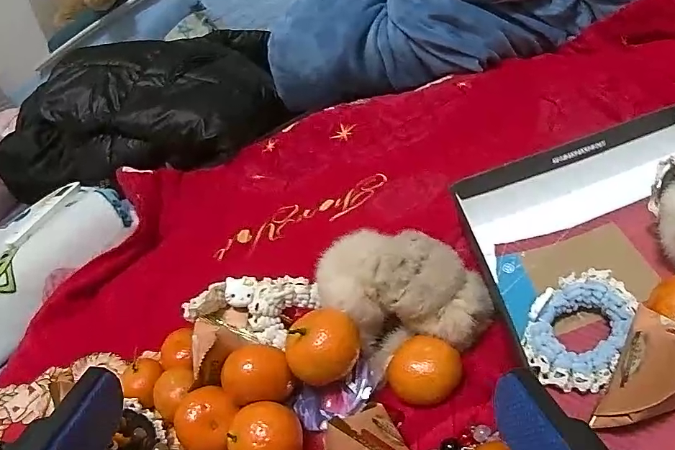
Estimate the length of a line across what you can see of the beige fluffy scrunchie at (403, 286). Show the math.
Physical size ~ 7.5 cm
Edges: (349, 234), (440, 338)
Apparent size = sqrt((440 - 349)**2 + (338 - 234)**2) = 138 px
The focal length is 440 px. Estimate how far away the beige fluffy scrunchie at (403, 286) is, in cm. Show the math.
Depth = focal length * physical size / apparent size = 440 * 7.5 / 138 = 23.9 cm
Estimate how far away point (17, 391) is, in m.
0.34
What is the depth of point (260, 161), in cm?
63.6
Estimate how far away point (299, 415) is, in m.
0.22
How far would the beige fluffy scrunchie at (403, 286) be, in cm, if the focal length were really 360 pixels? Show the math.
Depth = focal length * physical size / apparent size = 360 * 7.5 / 138 = 19.6 cm
